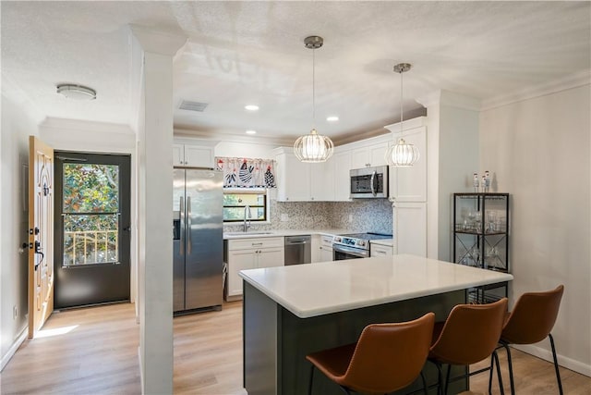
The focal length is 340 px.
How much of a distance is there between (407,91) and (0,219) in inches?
147

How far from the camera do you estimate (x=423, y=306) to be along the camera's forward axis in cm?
230

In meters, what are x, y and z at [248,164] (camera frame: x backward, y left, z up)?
(-5.33, 0.73, 0.52)

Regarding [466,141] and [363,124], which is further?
[363,124]

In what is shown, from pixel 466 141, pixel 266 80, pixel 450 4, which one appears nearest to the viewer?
pixel 450 4

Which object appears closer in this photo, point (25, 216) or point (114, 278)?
point (25, 216)

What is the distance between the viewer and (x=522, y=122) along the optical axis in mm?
3225

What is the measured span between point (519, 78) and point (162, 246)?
3.08m

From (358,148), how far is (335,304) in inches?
132

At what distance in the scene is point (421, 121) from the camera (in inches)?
136

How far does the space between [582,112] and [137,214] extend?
452cm

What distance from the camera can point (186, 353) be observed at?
310cm

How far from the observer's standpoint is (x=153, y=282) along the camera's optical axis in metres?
2.04

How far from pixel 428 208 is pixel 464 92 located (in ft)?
3.83

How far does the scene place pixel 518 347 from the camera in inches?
127

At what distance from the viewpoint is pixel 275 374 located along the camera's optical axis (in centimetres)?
195

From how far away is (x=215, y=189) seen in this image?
4336 mm

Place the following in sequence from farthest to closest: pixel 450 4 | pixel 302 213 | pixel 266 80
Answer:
pixel 302 213 > pixel 266 80 > pixel 450 4

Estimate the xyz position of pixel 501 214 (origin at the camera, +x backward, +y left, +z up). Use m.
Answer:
(-3.37, -2.04, -0.16)

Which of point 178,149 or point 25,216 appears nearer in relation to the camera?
point 25,216

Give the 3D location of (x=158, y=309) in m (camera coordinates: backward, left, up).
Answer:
(-2.05, 0.83, -0.67)

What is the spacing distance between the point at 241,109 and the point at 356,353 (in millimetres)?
2989

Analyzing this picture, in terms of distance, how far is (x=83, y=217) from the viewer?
175 inches
